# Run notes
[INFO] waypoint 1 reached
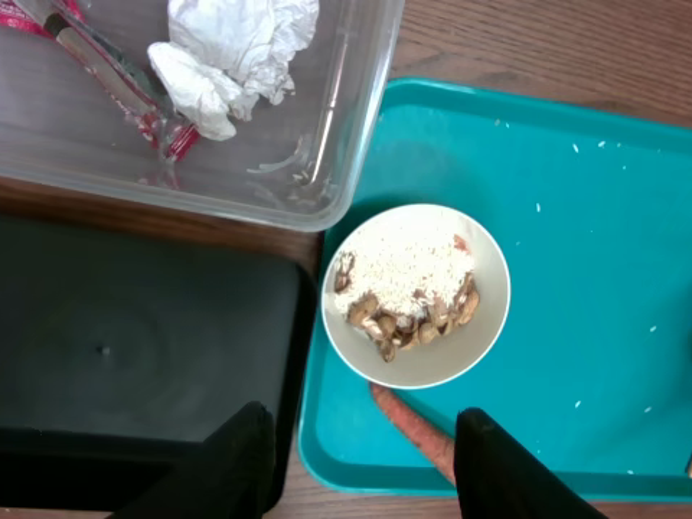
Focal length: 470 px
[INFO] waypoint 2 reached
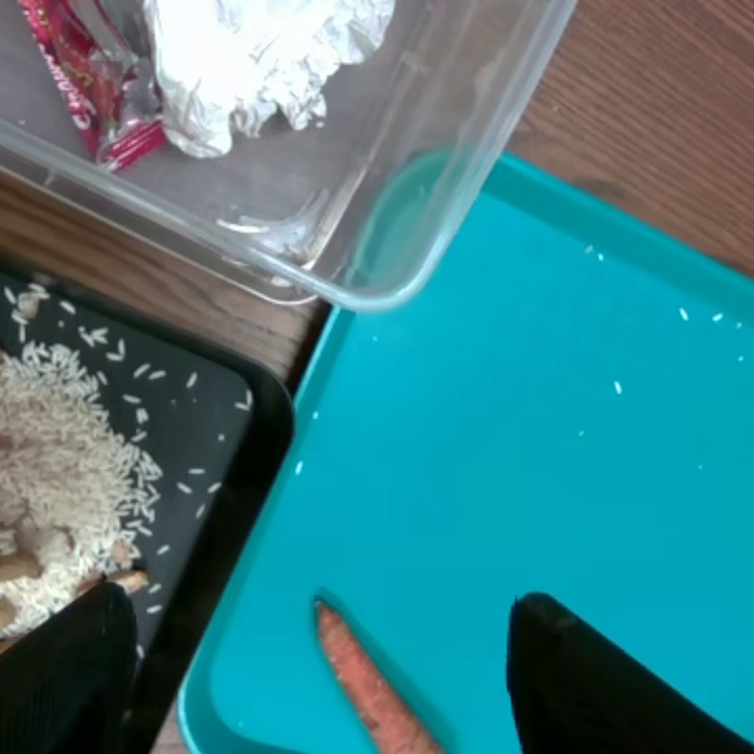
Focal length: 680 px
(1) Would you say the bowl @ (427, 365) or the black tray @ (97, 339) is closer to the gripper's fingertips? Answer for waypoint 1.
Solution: bowl
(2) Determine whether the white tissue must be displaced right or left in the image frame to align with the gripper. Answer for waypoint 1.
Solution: right
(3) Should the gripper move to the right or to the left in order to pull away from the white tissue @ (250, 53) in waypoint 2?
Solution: right
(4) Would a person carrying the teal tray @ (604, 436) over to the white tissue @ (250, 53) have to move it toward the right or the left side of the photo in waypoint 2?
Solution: left
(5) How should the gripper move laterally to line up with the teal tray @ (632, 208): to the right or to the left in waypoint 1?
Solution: right
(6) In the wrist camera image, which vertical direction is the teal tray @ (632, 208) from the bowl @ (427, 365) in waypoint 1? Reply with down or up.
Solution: up
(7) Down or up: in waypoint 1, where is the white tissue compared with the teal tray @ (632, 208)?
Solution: up
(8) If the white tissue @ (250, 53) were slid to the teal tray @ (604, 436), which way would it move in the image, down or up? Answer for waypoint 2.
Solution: down
